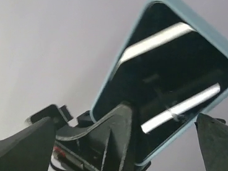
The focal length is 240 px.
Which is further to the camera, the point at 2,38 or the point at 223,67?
the point at 2,38

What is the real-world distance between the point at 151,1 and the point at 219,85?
2.51 inches

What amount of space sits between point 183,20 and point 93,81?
51.9cm

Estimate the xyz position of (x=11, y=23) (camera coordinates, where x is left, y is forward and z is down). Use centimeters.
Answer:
(27.1, 65.9, -16.5)

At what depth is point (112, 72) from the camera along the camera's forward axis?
7.78 inches

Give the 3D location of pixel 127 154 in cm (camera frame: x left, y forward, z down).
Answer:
(-1.2, 21.1, 6.1)

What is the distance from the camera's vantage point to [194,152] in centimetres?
62.9

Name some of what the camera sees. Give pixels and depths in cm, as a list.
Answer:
- cased phone [177, 76]: 15.6 cm

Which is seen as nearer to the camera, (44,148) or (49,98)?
(44,148)

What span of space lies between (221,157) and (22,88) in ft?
2.179

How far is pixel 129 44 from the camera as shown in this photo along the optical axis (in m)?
0.172

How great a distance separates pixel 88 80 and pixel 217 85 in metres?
0.527

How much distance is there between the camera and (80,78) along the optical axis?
0.652 meters

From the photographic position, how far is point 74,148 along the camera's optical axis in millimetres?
256

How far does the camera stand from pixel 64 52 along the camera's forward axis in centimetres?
64.6

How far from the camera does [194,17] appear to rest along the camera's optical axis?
13.5cm

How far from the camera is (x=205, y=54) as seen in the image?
0.135 metres

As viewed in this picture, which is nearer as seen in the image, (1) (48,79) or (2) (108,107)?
(2) (108,107)
